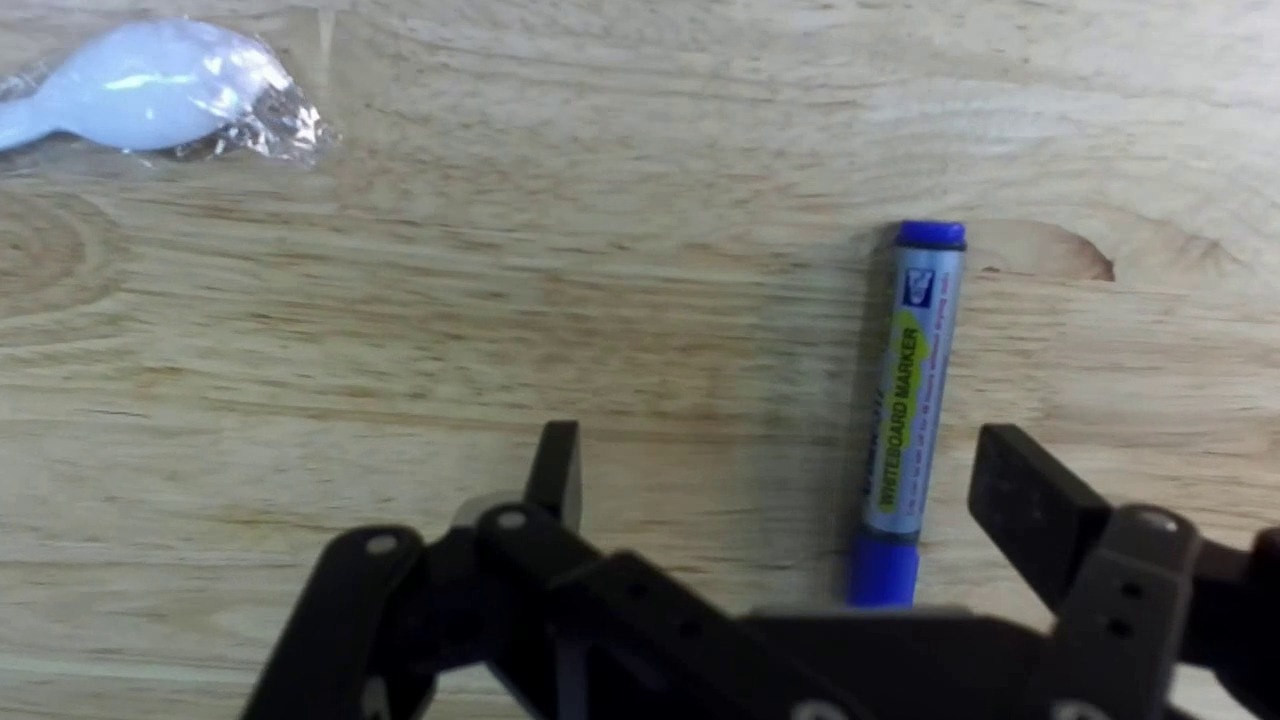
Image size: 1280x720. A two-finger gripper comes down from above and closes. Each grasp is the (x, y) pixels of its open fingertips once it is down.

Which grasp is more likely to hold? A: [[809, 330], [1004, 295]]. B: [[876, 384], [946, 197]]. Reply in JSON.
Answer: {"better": "A", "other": "finger_hits_object"}

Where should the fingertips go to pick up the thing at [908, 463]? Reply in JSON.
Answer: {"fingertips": [[830, 418], [955, 419]]}

